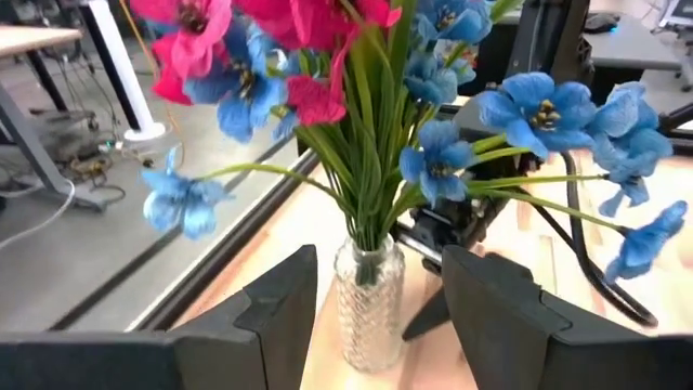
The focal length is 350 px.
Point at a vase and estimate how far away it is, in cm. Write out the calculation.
Position in the image: (369, 271)
Edges: (338, 306), (400, 302)
Span in pixels = sqrt((400 - 338)^2 + (306 - 302)^2) = 62 px
Actual span: about 4.8 cm
Depth = focal length * actual span / span in pixels = 350 * 4.8 / 62 = 27.1 cm
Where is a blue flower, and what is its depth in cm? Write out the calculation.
Position in the image: (543, 113)
Edges: (493, 126), (590, 100)
Span in pixels = sqrt((590 - 493)^2 + (126 - 100)^2) = 100 px
Actual span: about 3.1 cm
Depth = focal length * actual span / span in pixels = 350 * 3.1 / 100 = 10.8 cm
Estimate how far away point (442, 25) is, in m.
0.14
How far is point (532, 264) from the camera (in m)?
0.40
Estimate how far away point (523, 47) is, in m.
0.36
